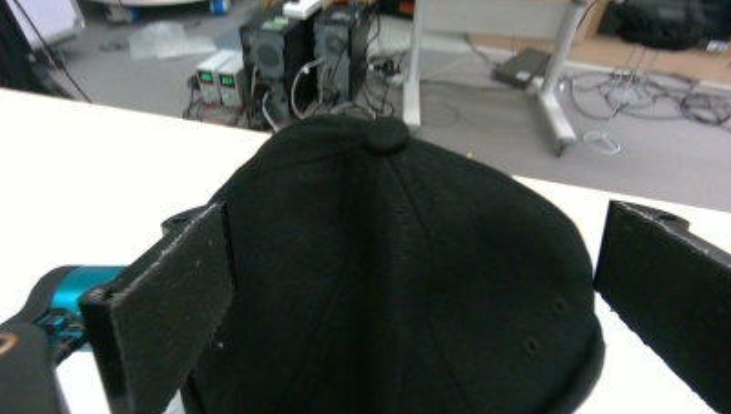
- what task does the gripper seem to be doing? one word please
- grasping
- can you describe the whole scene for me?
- two dark gripper fingers are on either side of a black fabric cap on a white table, and a teal and black part shows at the left. behind the table, there's a grey floor with black computer-like boxes, small units with green displays and lots of loose cables. the legs of some other furniture stand further back.
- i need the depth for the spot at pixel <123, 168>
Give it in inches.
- 11.6 inches
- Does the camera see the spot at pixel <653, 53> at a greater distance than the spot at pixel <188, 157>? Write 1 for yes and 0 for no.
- 1
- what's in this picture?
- a black cap sits on a white table between two dark gripper fingers, with electronics and cables on the floor behind.
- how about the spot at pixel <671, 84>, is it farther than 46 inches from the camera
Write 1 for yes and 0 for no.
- 1
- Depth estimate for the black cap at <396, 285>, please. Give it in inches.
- 5.0 inches
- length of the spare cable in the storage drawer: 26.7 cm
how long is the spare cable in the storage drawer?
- the spare cable is 26.7 cm long.
